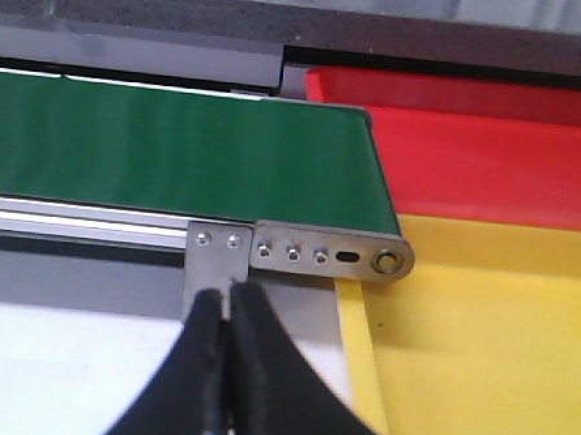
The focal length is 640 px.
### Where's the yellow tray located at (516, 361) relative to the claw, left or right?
right

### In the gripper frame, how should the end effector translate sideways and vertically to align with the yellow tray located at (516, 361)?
right 15.2 centimeters and down 15.1 centimeters

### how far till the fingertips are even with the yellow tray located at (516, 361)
19.1 centimeters

